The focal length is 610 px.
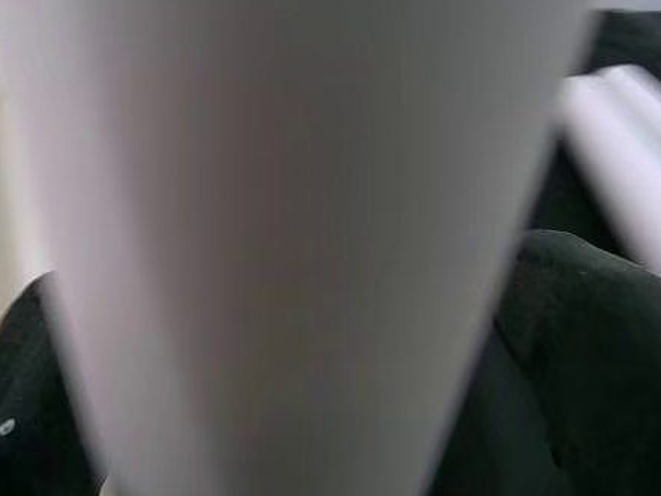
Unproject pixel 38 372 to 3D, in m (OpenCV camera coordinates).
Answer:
(-0.031, 0.013, 0.062)

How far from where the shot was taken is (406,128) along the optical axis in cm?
4.8

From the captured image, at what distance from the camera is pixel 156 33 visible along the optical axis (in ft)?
0.142

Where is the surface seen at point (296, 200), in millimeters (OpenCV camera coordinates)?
(-3, -4, 49)

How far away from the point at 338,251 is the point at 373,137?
0.010 m

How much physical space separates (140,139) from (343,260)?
2.0cm

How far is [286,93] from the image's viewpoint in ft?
0.146

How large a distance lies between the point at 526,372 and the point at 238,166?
0.055 metres

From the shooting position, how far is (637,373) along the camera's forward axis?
0.226ft

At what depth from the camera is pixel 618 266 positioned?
0.077 m

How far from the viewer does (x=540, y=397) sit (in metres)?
0.083

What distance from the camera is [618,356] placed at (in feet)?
0.233

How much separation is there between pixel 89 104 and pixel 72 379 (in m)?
0.032

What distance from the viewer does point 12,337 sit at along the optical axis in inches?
2.57

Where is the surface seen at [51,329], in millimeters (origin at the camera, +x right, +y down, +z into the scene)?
(-31, 9, 67)

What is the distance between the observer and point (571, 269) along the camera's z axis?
0.078 m
